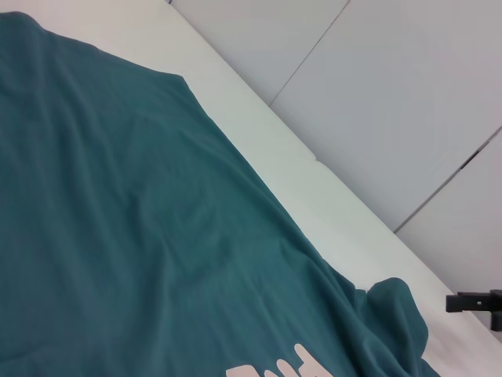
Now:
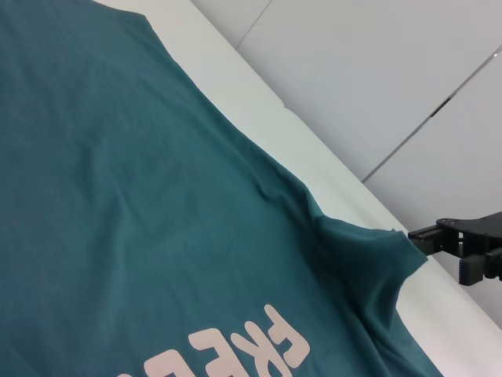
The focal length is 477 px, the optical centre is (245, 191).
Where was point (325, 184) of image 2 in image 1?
[356, 233]
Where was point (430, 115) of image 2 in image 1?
[460, 167]
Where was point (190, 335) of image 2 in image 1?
[227, 370]
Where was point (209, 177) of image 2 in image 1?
[243, 224]
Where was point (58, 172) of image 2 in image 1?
[110, 218]
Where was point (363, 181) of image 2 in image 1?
[395, 231]
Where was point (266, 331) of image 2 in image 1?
[297, 369]
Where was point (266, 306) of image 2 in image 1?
[296, 345]
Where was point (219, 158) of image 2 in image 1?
[252, 207]
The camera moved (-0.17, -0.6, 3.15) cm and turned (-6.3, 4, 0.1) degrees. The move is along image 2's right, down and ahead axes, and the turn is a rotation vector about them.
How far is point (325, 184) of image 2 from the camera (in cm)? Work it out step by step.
Same point in image 1: (356, 233)
Lens distortion: small
With the camera's turn undone = (356, 233) rotated by (6.3, -4, -0.1) degrees = (321, 180)
Shift in x = 321 - 325 = -4 px, too small to triangulate
Depth ≈ 71.8 cm
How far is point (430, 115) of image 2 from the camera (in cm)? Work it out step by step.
Same point in image 1: (460, 167)
Lens distortion: small
With the camera's turn undone = (460, 167) rotated by (6.3, -4, -0.1) degrees = (423, 115)
Shift in x = 423 - 430 = -7 px, too small to triangulate
Depth ≈ 83.3 cm
